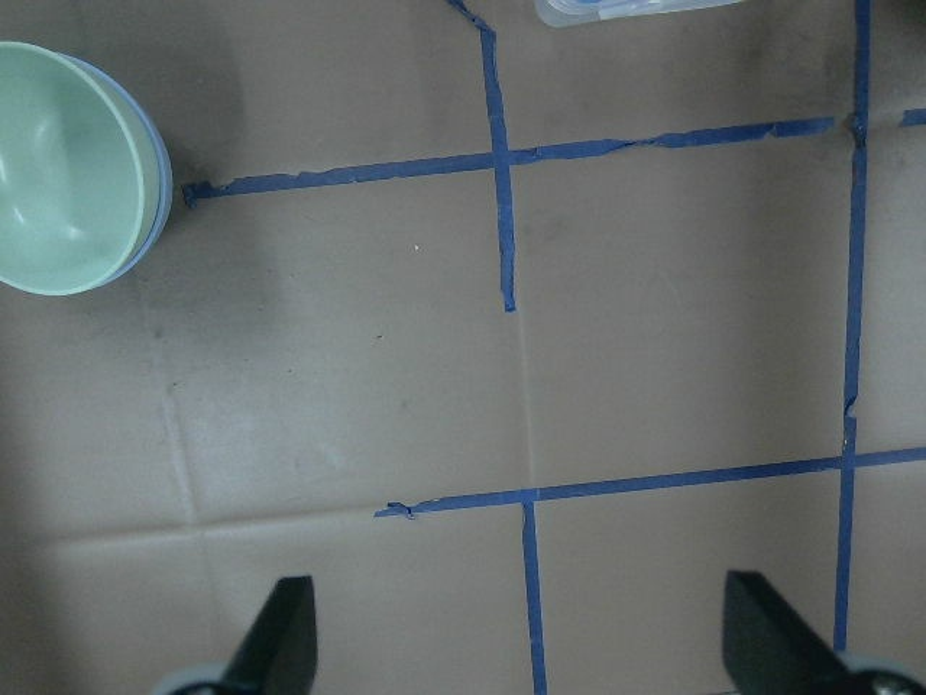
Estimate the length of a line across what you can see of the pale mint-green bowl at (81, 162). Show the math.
True size ≈ 12.4 cm
Edges: (84, 64), (84, 290)
Apparent size = 290 − 64 = 226 px
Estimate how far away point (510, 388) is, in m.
0.475
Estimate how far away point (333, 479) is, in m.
0.487
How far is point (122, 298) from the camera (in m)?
0.454
